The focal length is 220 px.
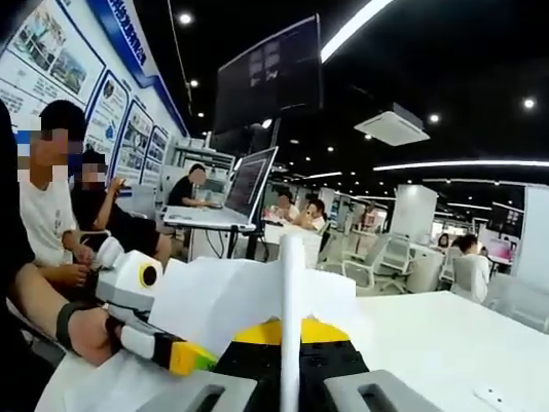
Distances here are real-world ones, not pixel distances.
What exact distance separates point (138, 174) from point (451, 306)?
3615 millimetres

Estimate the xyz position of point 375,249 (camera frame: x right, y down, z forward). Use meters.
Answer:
(1.117, 0.468, 2.176)

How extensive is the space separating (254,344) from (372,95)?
3400 millimetres

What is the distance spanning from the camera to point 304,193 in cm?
517.7

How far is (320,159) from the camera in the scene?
4967mm

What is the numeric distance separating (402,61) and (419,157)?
273.3 cm

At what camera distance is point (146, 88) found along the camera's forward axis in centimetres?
218.6

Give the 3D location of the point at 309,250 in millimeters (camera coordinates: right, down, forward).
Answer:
(334, 418, 2002)

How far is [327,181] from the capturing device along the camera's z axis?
16.606ft

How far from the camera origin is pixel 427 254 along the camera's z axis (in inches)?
108.19

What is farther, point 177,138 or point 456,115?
point 177,138

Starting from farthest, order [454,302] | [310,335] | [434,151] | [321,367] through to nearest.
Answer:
[434,151]
[454,302]
[310,335]
[321,367]

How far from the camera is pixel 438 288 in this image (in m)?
2.622

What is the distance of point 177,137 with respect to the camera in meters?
4.442

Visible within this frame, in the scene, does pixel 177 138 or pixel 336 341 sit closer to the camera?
pixel 336 341

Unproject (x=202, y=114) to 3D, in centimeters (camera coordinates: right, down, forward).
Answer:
(-170.1, -214.1, 453.3)

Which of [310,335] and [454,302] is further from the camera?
[454,302]

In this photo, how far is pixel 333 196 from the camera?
4947mm

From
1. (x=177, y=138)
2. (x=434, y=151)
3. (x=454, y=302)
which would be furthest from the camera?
(x=177, y=138)

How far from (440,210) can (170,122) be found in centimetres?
670.1

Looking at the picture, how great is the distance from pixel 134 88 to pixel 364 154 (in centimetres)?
465.2

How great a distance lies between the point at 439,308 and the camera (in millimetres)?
505

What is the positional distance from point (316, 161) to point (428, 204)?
313.0 cm
